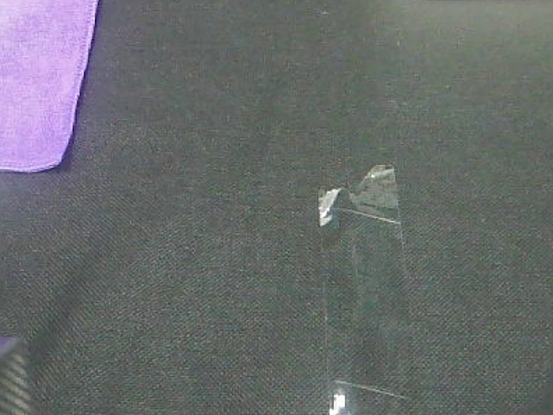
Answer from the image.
Question: Need the closer of the spot at (437, 404) and the spot at (35, 136) to the camera.
Answer: The spot at (437, 404), by the look of it.

Question: How far from the camera would you say the spot at (288, 350) is? Roughly is fine.
Answer: About 13 inches from the camera.

Question: If you measured straight from the spot at (109, 23) to the spot at (493, 384) with a ruler, what would you get? Roughly is fine.
Answer: I get 12 inches.

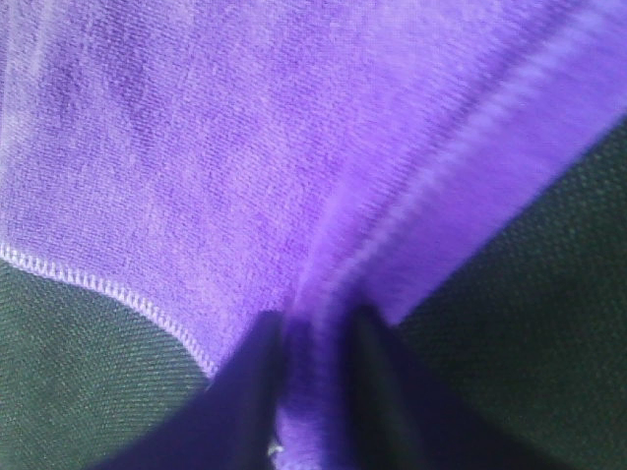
Question: Need the closer of the spot at (607, 385) and the spot at (127, 263) to the camera.
Answer: The spot at (607, 385), by the look of it.

Question: How far from the camera would you say the spot at (308, 54) is? Roughly is fine.
Answer: About 5 inches from the camera.

Question: If you measured straight from the spot at (201, 74) to the spot at (578, 448) with a ruler, what would you get? Roughly is fine.
Answer: I get 5 inches.

